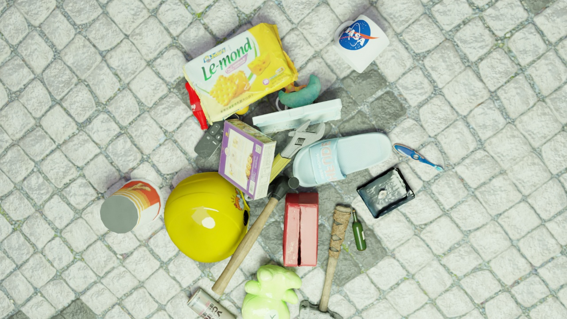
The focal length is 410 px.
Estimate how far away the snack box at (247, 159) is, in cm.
94.7
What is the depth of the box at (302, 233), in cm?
97.6
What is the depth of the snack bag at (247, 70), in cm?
93.7
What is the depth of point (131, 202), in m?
0.946
